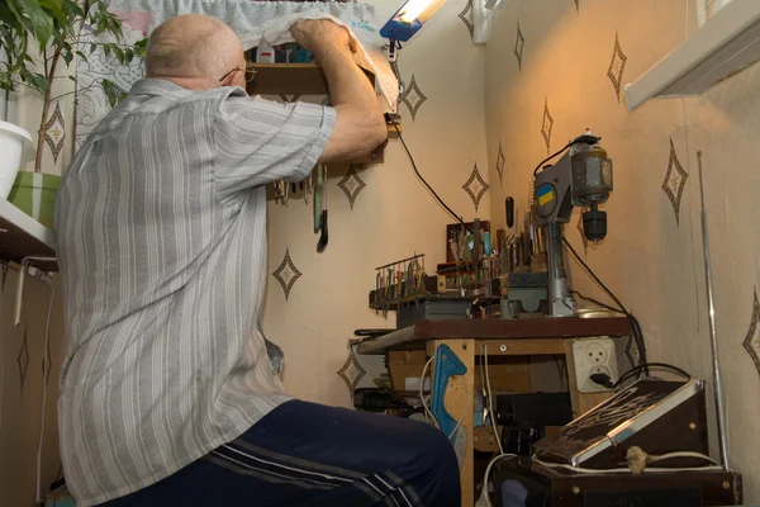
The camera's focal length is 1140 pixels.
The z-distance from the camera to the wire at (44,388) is 2.60 m.
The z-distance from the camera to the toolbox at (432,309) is 2.53 m.
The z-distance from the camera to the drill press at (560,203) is 2.48 m.
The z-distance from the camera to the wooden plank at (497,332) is 2.31 m.
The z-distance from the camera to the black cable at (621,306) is 2.52 m.
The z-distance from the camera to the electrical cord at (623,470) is 1.97 m.
